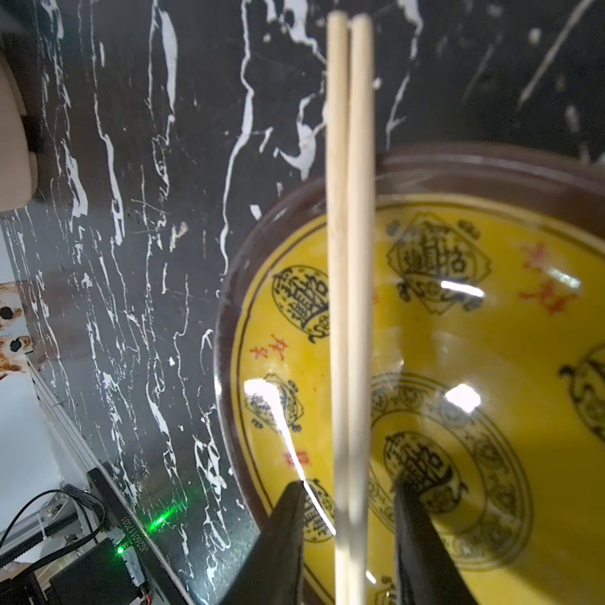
sideways move to the yellow plate near [561, 419]: 1.4 inches to the right
estimated depth of the yellow plate near [561, 419]: 2.6 inches
